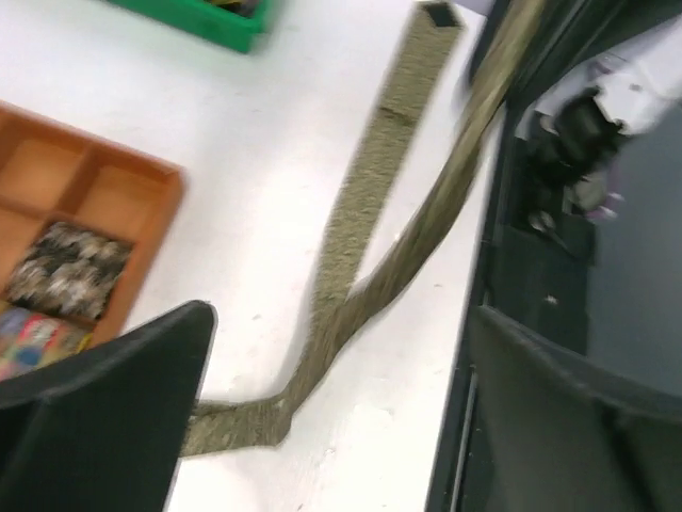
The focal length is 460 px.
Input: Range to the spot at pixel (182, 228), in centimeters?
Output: 50.0 centimeters
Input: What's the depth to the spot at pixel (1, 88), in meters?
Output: 0.510 meters
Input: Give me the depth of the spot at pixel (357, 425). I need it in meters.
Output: 0.467 meters
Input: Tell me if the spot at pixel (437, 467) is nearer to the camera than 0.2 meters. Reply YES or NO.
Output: NO
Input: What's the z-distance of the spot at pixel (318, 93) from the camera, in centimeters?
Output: 60.0 centimeters
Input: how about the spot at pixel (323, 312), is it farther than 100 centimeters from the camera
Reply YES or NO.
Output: NO
